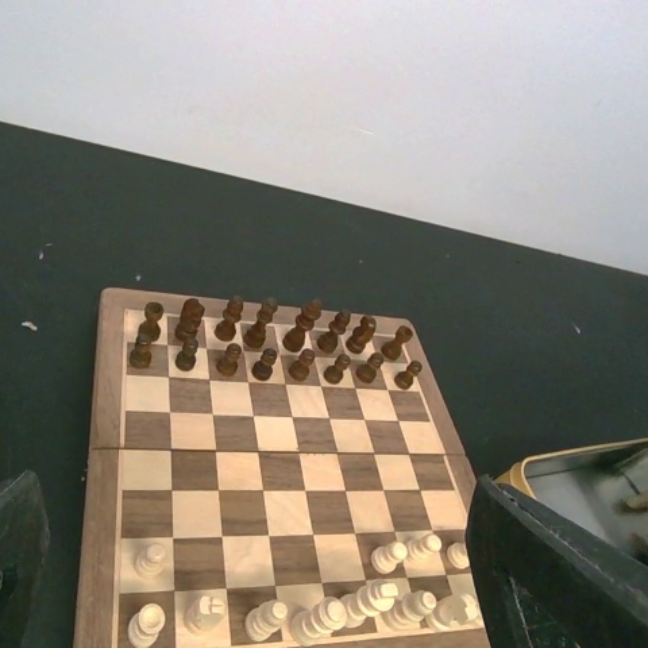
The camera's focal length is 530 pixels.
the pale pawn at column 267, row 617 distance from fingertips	0.215 m
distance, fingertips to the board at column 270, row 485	0.271 m
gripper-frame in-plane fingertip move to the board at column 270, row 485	right: 0.007 m, down: 0.178 m
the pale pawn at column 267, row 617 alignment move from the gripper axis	right: 0.005 m, down: 0.184 m
